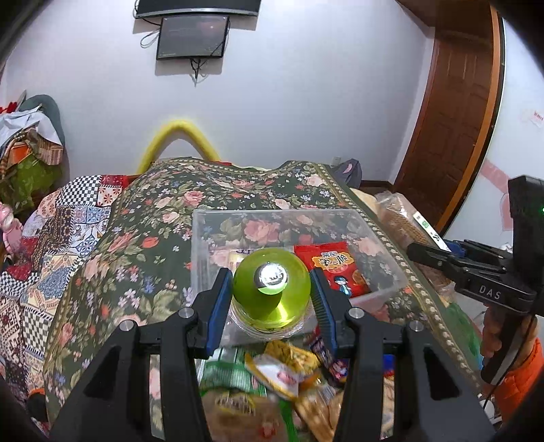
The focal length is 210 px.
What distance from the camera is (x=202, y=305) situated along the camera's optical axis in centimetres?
8.1

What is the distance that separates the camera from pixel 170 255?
10.95 inches

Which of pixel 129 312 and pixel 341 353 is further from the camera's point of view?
pixel 129 312

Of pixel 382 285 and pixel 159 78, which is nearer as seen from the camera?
pixel 382 285

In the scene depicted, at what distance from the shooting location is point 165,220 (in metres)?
0.338

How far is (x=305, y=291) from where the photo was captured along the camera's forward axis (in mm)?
106

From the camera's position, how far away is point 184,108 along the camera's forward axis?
3.544 ft

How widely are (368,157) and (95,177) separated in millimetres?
2085

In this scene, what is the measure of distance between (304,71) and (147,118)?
1.074m

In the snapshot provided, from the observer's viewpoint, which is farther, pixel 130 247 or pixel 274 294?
pixel 130 247

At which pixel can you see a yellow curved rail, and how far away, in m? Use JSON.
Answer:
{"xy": [180, 125], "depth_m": 1.123}

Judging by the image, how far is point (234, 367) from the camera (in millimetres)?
162

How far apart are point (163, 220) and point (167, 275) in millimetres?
125

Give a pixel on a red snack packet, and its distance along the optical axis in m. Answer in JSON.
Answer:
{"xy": [335, 269], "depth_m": 0.279}

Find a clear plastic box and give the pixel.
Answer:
(204, 245)

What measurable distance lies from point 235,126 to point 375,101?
3.975 feet

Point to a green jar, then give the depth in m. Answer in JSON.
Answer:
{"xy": [271, 289], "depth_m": 0.095}

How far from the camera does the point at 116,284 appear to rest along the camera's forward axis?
0.714 feet

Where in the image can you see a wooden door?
(456,112)

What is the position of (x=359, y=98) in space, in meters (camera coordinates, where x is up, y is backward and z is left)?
(0.984, -1.387, -0.706)

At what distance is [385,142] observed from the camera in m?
1.757

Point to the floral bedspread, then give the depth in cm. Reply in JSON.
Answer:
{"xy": [136, 238], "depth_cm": 29.3}

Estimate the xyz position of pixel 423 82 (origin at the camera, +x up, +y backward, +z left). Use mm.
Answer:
(1373, -1336, -1503)
